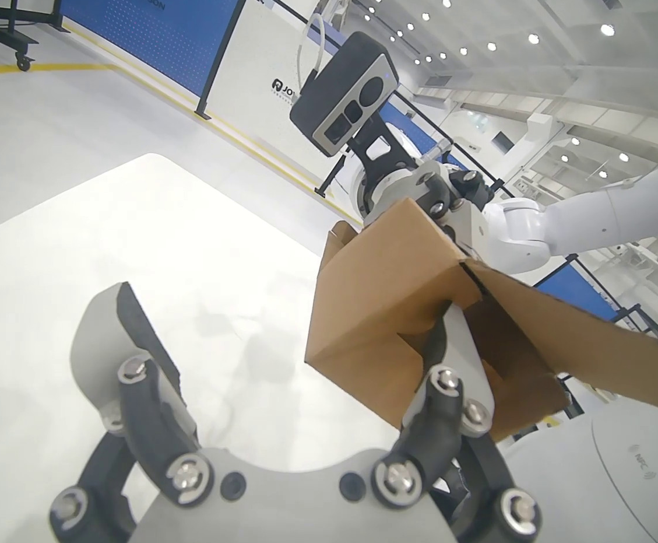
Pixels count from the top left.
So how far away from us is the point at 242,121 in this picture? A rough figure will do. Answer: 279 cm
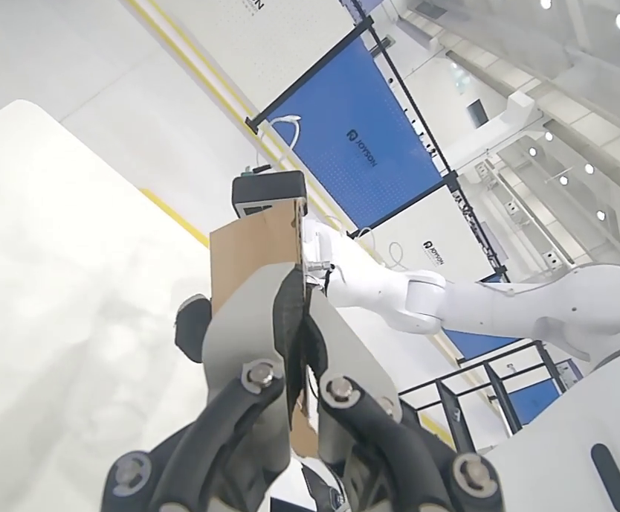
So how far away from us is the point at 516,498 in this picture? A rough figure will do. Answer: 40 cm
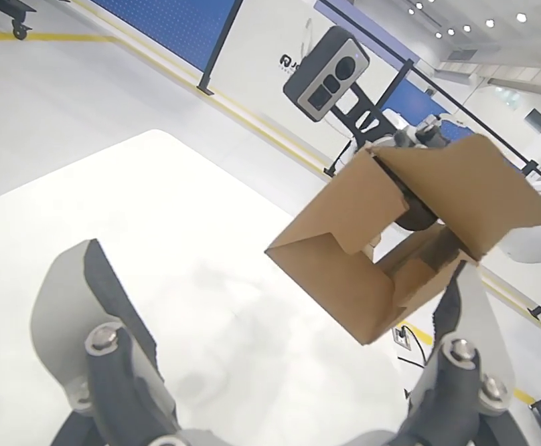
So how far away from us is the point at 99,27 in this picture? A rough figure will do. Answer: 295 cm
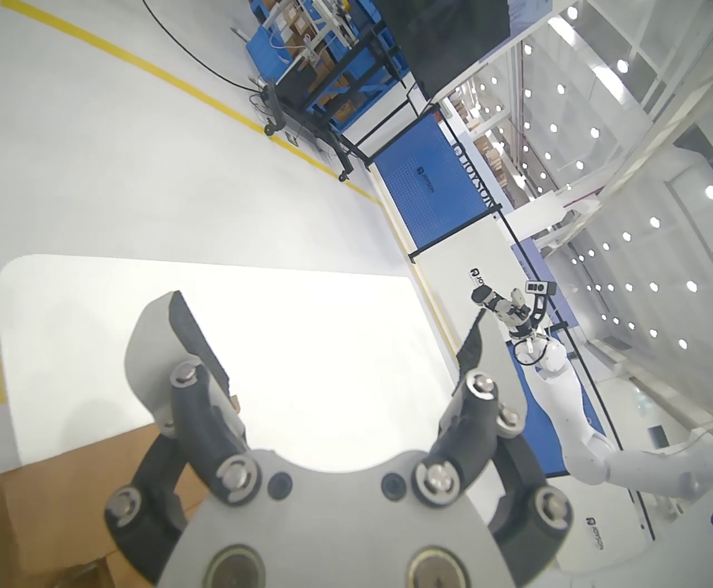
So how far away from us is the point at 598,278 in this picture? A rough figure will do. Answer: 520 cm
